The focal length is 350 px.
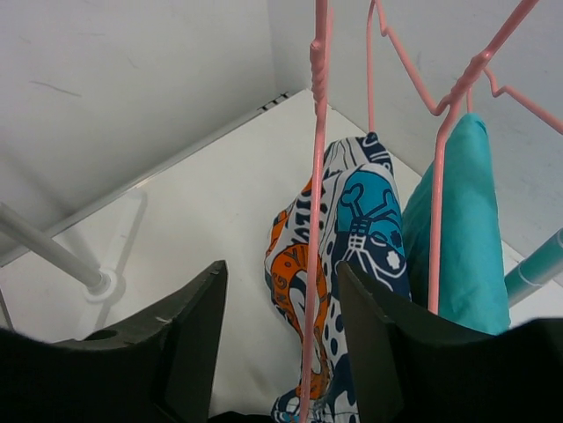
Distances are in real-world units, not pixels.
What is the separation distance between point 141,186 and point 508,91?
60.7cm

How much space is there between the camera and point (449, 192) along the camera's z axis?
0.281 meters

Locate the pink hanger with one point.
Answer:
(318, 132)

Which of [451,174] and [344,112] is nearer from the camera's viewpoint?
[451,174]

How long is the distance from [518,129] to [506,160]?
55 mm

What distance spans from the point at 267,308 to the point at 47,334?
340 mm

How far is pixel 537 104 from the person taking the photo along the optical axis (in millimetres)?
405

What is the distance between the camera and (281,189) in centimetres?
63.8

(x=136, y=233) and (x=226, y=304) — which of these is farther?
(x=136, y=233)

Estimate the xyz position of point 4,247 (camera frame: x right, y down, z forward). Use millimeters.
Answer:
(-506, 60, 616)

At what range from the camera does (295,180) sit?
2.124 feet

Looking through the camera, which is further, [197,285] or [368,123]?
[368,123]

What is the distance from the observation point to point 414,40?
1.623ft

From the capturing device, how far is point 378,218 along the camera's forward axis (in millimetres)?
251

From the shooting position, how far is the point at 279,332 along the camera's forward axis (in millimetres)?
507

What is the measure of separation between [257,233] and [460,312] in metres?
0.404

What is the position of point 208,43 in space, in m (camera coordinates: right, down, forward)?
(-0.155, -0.338, 0.683)

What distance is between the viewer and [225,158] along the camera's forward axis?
26.98 inches
